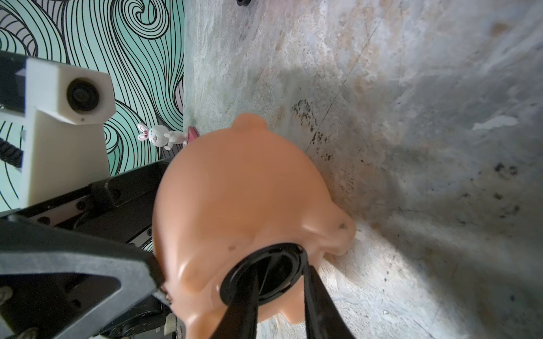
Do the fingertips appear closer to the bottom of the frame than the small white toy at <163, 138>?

Yes.

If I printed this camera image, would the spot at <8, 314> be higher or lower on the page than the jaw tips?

Lower.

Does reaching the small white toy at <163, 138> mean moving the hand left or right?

Left.

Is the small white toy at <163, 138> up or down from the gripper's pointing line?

Down.

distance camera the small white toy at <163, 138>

~40.1 cm.

